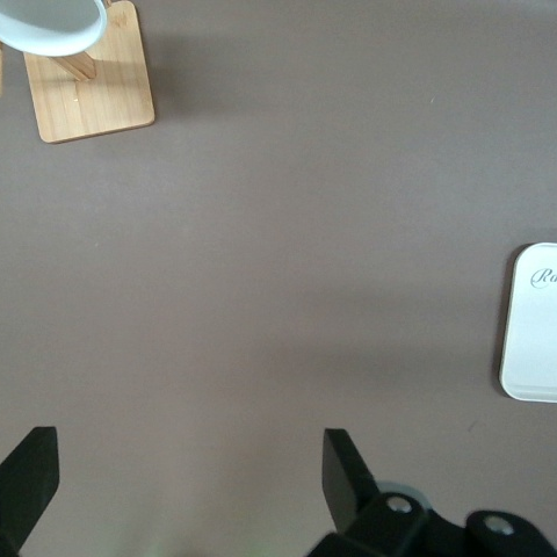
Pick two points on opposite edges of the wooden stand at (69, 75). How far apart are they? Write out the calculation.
Actual size ≈ 16.1 cm
Opposite edges: (29, 83), (144, 61)
Size in the image = √((144 - 29)² + (83 - 61)²) = 117 px
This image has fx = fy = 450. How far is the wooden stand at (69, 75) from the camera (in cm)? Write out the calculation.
Depth = focal length · actual size / size in the image = 450 · 16.1 / 117 = 61.9 cm
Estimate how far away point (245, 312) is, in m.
0.638
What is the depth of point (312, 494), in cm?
66.6
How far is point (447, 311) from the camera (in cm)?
62.6
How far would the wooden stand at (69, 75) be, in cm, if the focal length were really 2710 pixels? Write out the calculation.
Depth = focal length · actual size / size in the image = 2710 · 16.1 / 117 = 372.9 cm
